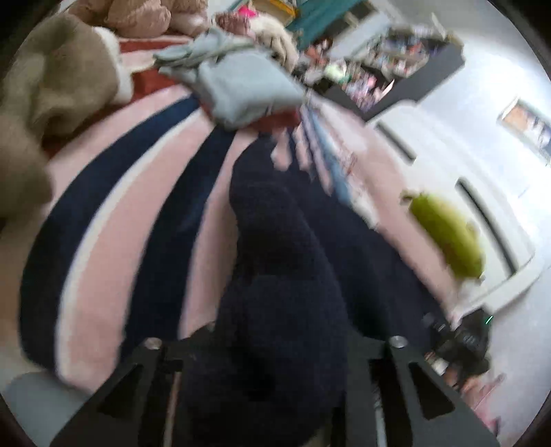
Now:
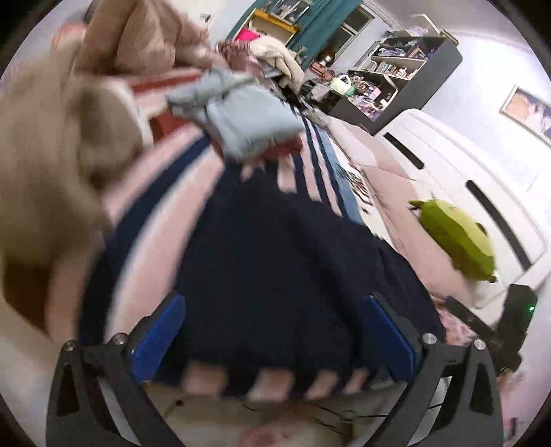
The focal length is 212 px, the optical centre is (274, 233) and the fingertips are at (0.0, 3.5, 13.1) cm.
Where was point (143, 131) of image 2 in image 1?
[122, 78]
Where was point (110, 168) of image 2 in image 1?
[72, 122]
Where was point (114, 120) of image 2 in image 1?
[87, 58]
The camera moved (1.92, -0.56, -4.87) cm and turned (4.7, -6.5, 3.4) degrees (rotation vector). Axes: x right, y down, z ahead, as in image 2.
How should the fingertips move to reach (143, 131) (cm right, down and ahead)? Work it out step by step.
In image 1: (122, 78)
Lens distortion: too large to triangulate
Depth: about 20.3 cm
Right of the camera: about -16.3 cm
Down from the camera: about -12.7 cm
From the fingertips = (right, down, depth) - fingertips = (-16.3, -12.7, 20.3) - (0.0, 3.5, 13.1) = (-16.3, -16.2, 7.2) cm
Between the fingers? no
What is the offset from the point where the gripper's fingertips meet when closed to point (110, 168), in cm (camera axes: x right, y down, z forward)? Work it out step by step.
In image 1: (72, 122)
Lens distortion: too large to triangulate
Depth: about 15.3 cm
Right of the camera: about -16.0 cm
Down from the camera: about -6.3 cm
From the fingertips = (right, down, depth) - fingertips = (-16.0, -6.3, 15.3) - (0.0, 3.5, 13.1) = (-16.0, -9.8, 2.2) cm
Between the fingers? no
